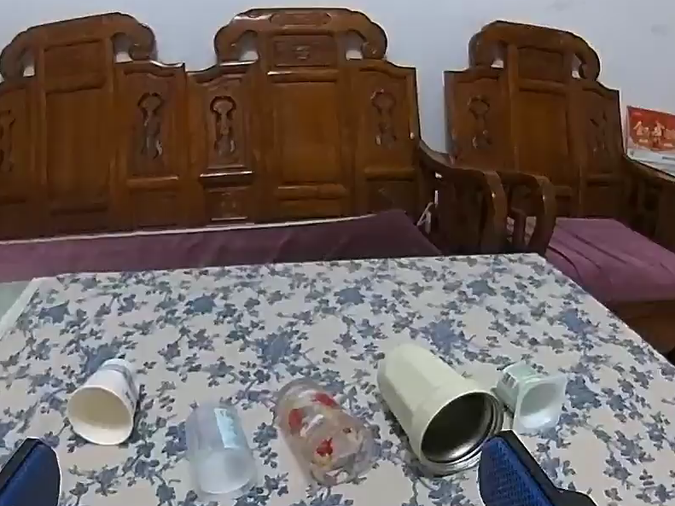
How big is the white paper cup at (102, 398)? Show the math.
Real size ≈ 6.9 cm
Edges: (85, 380), (133, 430)
Size in the image = √((133 − 85)² + (430 − 380)²) = 69 px
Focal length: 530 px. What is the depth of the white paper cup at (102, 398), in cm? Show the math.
Depth = focal length × real size / size in the image = 530 × 6.9 / 69 = 53.0 cm
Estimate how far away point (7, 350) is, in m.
0.680
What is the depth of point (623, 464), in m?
0.433
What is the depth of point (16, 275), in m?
1.231
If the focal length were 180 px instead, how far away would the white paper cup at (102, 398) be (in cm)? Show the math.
Depth = focal length × real size / size in the image = 180 × 6.9 / 69 = 18.0 cm
